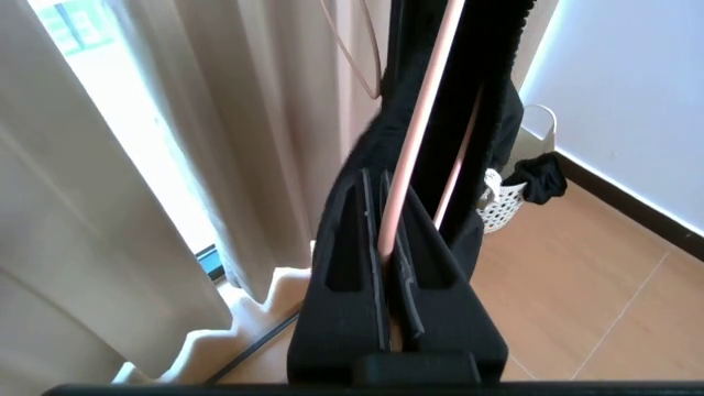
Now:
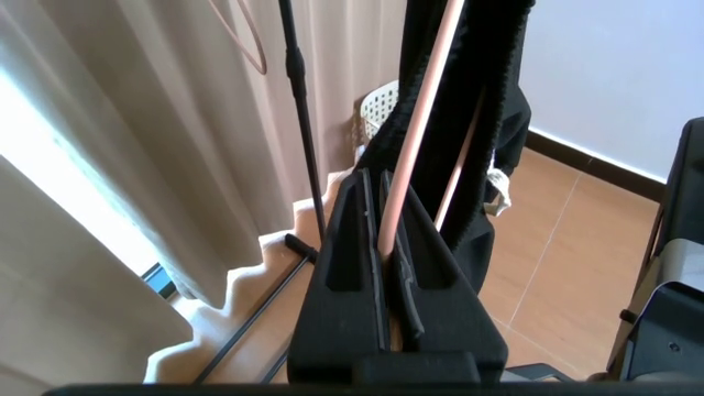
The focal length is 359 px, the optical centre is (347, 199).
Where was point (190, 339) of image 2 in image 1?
[228, 327]
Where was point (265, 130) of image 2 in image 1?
[342, 140]
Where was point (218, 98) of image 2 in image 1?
[305, 103]
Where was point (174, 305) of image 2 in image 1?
[219, 289]
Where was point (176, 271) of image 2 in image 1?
[229, 259]
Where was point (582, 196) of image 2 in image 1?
[670, 273]
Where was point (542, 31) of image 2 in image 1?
[657, 84]
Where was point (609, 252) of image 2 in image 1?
[697, 346]
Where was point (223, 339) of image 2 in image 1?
[258, 334]
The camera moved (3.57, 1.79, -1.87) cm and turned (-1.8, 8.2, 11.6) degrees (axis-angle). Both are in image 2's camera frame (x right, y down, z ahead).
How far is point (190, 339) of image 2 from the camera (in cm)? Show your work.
Same point in image 1: (228, 327)
Lens distortion: small
Corrected for the turn = (228, 327) rotated by (1.8, -8.2, -11.6) degrees = (199, 348)
Parallax in x = 199 - 190 = 9 px, too small to triangulate
Depth: about 109.0 cm
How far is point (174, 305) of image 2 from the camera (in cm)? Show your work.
Same point in image 1: (219, 289)
Lens distortion: small
Corrected for the turn = (219, 289) rotated by (1.8, -8.2, -11.6) degrees = (181, 313)
Parallax in y = 313 - 305 = 8 px, too small to triangulate
Depth: about 120.3 cm
